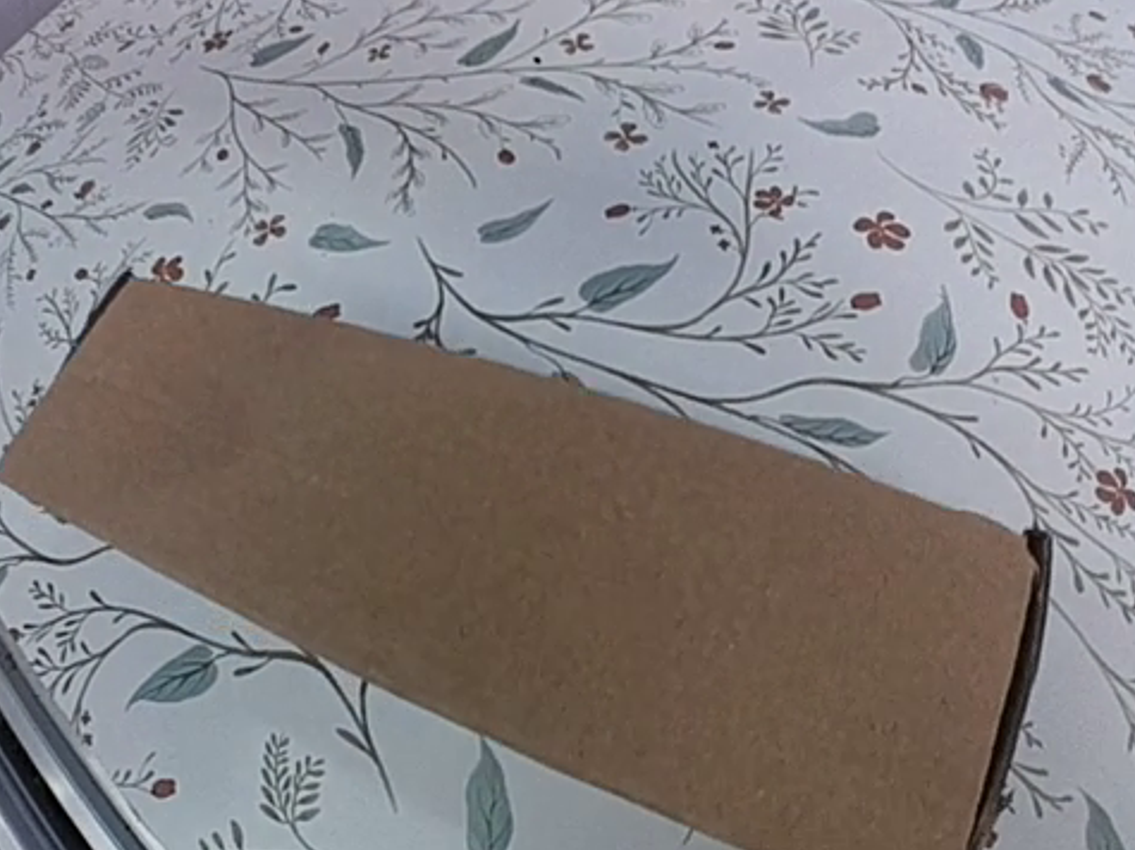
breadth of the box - 5 cm
